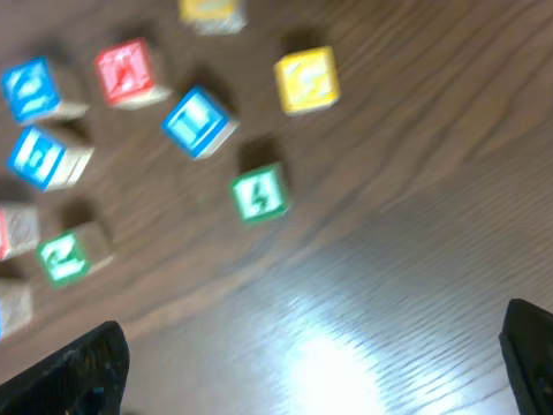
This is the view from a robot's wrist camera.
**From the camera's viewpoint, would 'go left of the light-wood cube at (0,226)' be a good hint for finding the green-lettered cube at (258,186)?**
no

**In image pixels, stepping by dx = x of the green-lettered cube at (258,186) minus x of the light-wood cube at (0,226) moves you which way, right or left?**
right

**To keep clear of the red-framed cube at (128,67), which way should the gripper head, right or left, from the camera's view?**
right

